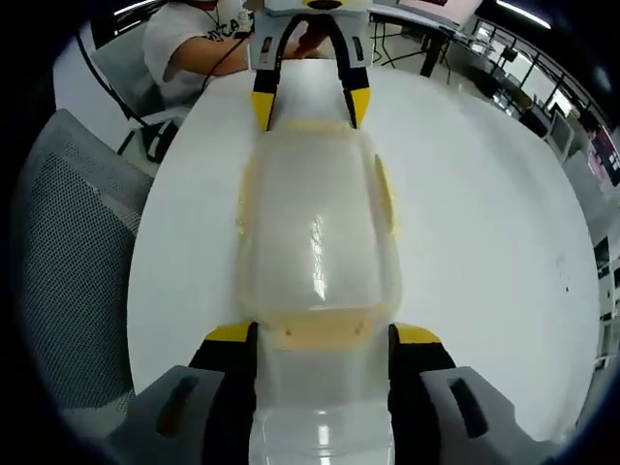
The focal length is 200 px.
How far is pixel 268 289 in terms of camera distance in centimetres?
13.5

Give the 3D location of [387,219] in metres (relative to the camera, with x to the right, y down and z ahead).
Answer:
(0.057, -0.013, 0.159)

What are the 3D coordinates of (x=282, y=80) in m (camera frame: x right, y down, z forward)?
(-0.055, -0.242, 0.251)

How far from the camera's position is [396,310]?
132 mm

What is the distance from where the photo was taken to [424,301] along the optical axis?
134mm

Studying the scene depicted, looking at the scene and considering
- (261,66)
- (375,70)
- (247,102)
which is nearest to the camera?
(261,66)

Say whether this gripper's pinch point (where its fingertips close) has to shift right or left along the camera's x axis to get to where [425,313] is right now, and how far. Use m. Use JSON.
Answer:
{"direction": "right", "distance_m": 0.070}

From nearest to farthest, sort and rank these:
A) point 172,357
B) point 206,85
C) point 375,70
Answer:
point 172,357
point 206,85
point 375,70

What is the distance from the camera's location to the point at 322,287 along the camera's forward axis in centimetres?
13.7

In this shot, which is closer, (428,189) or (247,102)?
(428,189)

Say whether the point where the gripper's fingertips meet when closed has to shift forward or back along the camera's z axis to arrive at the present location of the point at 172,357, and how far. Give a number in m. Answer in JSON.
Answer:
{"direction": "back", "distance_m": 0.020}

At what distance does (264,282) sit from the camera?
13.6 cm

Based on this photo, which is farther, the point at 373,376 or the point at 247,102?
the point at 247,102

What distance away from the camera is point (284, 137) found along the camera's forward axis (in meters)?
0.192

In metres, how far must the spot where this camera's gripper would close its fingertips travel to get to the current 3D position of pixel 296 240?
0.062

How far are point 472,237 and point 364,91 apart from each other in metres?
0.176

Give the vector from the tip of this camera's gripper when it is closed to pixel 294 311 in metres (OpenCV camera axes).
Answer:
(-0.026, -0.005, 0.001)

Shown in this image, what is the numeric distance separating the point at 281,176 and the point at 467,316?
20.2cm

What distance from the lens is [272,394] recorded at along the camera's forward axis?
0.346 feet

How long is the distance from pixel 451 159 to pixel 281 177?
0.201m

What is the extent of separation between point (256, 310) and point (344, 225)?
0.090 meters

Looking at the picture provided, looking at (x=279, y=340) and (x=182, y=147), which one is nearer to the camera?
(x=279, y=340)

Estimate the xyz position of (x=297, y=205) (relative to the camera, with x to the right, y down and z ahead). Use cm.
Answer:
(-1.5, -2.4, 16.1)

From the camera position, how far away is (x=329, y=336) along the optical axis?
0.121m

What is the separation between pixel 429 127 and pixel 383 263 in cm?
21.2

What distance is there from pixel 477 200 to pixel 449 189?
42 millimetres

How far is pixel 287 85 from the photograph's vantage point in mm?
243
